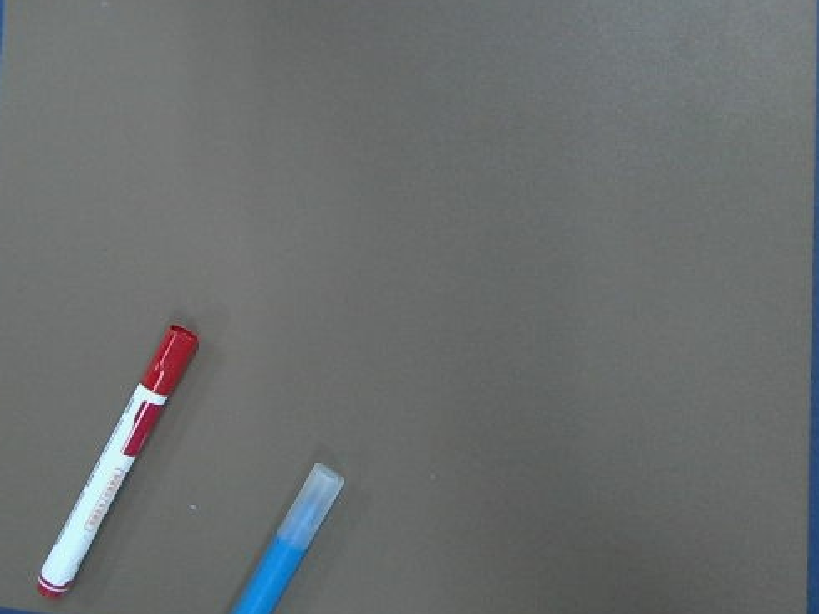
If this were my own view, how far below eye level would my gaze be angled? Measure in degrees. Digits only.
81
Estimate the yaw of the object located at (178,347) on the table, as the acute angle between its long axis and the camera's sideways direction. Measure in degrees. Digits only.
61
